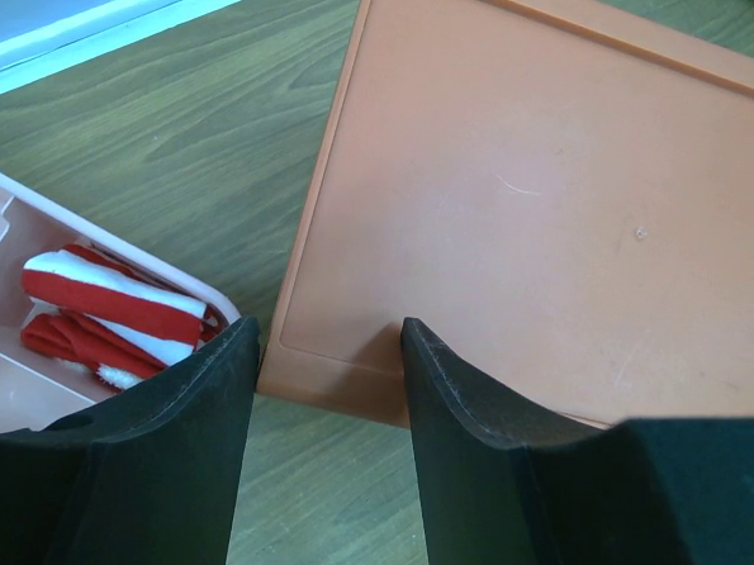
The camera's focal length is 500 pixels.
Is there more horizontal room between the box lid at pixel [532, 181] and the left edge of the photo than between it and the right edge?
=> Yes
In the camera's view, would moving the gripper a little to the right bring it sideways nearer to the box lid at pixel [532, 181]?
=> Yes
Suppose a fan blew on the pink tray at pixel [0, 387] from the side that faces away from the centre of the picture. Which way would it get pushed, right or left?
=> Right
